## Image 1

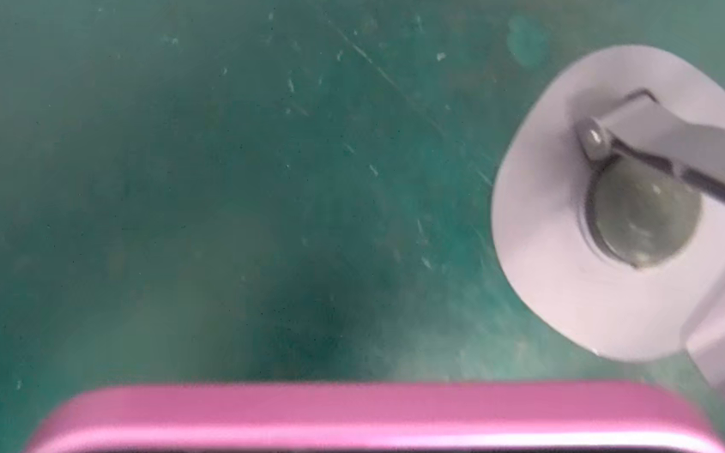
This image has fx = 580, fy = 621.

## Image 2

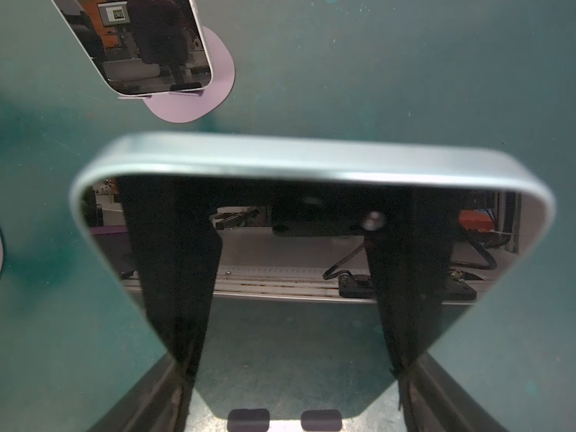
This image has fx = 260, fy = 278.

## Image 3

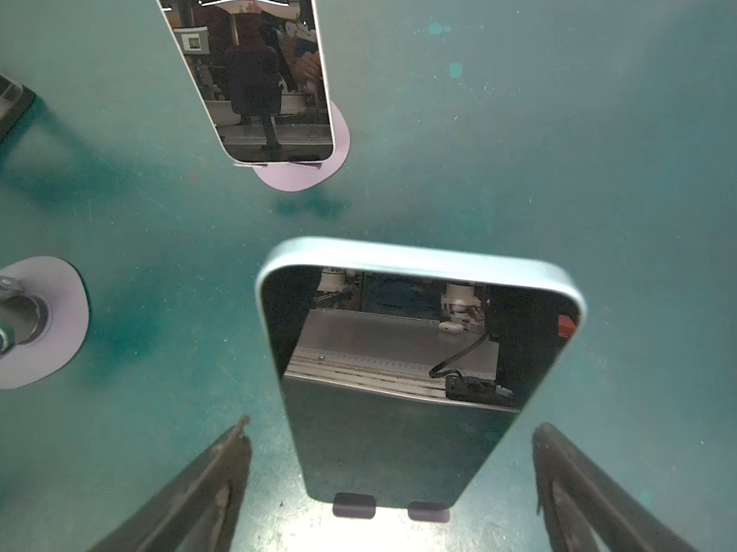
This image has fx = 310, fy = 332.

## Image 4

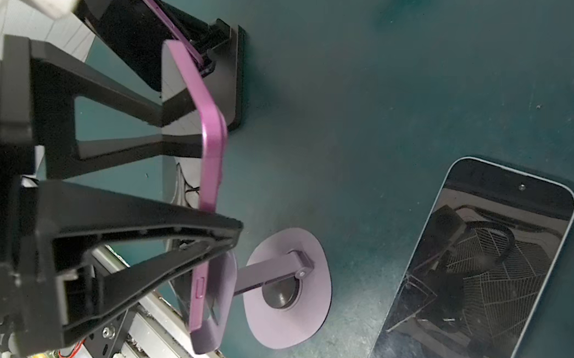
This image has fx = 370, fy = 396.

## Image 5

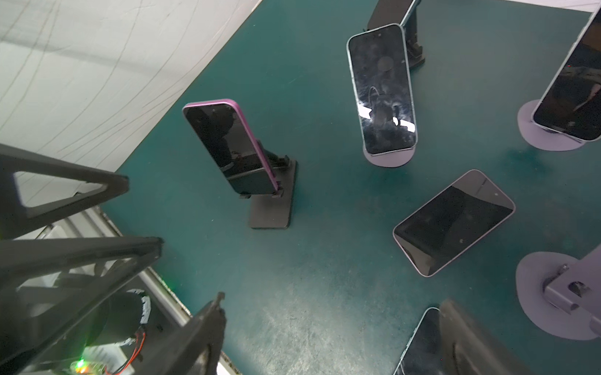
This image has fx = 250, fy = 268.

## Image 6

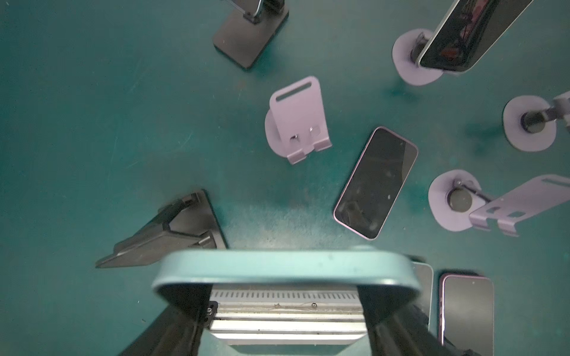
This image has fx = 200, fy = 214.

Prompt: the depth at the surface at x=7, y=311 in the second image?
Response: 0.205 meters.

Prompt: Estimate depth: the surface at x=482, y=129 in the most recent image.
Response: I'd estimate 0.308 meters.

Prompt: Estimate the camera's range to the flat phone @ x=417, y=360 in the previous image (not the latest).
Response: It's about 0.272 meters away.

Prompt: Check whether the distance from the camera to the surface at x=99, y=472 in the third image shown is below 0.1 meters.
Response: no

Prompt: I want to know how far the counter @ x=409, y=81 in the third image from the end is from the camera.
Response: 0.267 meters or so.

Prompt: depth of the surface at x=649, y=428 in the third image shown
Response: Estimated at 0.208 meters.

